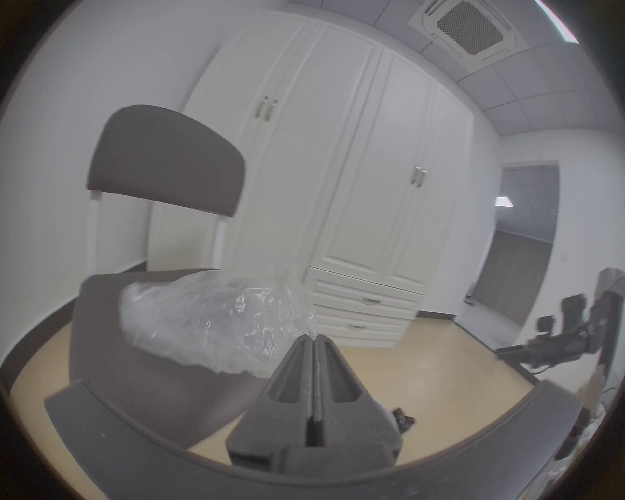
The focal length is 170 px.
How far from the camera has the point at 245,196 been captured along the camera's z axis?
2.125ft

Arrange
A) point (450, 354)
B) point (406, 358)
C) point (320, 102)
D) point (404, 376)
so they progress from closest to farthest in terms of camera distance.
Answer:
point (320, 102) → point (404, 376) → point (406, 358) → point (450, 354)

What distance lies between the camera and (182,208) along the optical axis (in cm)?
61.4

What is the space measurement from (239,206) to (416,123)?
97.5cm

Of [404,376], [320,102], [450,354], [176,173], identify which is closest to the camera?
[176,173]

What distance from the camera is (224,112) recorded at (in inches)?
21.34

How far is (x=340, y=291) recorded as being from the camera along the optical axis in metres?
0.818

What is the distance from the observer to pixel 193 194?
0.339 metres

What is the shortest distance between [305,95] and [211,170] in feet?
1.864

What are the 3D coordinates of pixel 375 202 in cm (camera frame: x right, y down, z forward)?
(29.6, -22.4, 73.9)

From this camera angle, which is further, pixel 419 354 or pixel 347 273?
pixel 419 354

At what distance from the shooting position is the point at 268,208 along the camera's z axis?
2.224 feet

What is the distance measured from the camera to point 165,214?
60.4 centimetres

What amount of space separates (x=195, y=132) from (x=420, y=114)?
40.76 inches

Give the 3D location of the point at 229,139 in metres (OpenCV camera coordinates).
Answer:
(-0.339, -0.461, 0.579)

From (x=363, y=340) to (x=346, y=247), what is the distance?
2.042 feet

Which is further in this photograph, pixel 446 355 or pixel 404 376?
pixel 446 355

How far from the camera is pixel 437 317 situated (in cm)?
176.2

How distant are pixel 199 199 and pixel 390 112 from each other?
904mm

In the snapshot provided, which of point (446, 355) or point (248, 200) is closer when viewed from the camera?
point (248, 200)

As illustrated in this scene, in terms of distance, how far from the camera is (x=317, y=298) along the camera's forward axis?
2.654 feet

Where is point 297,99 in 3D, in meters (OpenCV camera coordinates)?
(-0.062, -0.654, 0.572)

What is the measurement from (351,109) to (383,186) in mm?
387
